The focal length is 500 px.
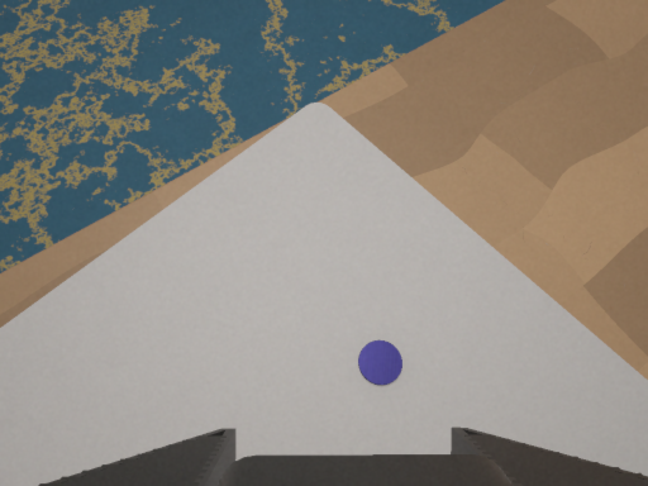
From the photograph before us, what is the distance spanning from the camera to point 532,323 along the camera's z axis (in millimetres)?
282

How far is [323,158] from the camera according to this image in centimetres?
32.0

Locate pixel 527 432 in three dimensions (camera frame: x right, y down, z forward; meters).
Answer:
(0.105, 0.097, 0.258)

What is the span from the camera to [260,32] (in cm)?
134.8

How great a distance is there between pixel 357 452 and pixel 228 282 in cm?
11.3

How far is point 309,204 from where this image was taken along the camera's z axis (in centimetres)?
30.6

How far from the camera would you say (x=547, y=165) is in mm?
328

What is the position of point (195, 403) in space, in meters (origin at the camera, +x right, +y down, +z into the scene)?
(-0.065, 0.082, 0.255)

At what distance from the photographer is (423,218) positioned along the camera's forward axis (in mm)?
306

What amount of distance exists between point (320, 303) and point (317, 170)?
0.286 feet

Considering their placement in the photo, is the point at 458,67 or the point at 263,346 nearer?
the point at 263,346

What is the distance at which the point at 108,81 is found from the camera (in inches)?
49.35

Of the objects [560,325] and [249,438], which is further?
[560,325]

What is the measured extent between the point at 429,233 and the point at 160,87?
1.129 metres

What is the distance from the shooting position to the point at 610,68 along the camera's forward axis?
14.42 inches

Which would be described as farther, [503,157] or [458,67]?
[458,67]

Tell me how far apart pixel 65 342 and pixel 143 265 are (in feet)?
0.184
